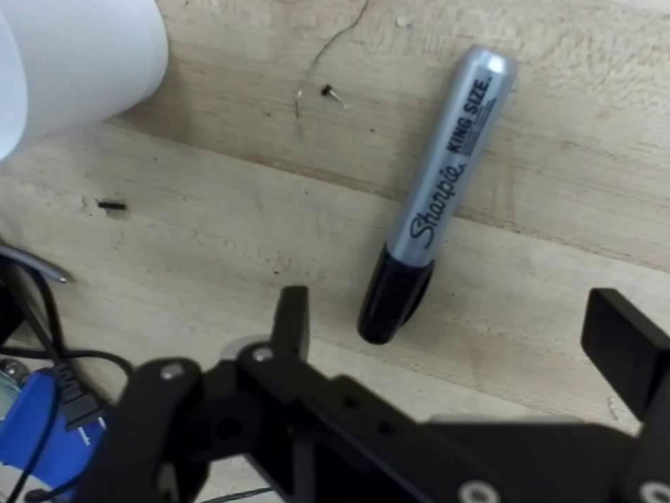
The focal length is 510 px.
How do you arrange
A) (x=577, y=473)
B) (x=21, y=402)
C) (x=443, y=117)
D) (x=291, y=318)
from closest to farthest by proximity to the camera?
1. (x=577, y=473)
2. (x=291, y=318)
3. (x=443, y=117)
4. (x=21, y=402)

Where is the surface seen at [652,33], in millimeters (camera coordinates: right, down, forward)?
(110, -75, 174)

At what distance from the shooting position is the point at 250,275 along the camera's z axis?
0.902ft

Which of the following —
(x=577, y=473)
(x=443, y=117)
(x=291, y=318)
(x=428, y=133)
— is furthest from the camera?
(x=428, y=133)

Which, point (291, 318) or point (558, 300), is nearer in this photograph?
point (291, 318)

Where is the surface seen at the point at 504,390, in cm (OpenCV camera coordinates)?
(8.8, 7.2, 26.1)

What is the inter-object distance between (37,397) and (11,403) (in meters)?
0.047

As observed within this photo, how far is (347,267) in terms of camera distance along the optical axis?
0.255 m

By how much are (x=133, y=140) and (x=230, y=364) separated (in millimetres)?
177

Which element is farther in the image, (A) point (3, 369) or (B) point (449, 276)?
(A) point (3, 369)

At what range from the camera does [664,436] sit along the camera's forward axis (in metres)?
0.080

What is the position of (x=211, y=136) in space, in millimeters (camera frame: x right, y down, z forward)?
(-58, -54, 243)

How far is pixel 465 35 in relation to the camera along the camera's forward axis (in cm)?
19.2

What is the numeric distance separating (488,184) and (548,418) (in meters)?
0.132

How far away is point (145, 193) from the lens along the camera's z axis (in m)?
0.270

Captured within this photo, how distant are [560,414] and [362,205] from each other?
0.148 m

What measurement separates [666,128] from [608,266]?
0.197ft

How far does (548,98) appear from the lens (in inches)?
7.61

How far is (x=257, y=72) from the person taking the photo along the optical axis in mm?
222

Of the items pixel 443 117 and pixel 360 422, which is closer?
pixel 360 422

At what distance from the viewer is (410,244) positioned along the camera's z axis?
0.214 m

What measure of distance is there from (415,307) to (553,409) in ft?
0.301

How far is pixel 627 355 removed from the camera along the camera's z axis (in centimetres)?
13.3
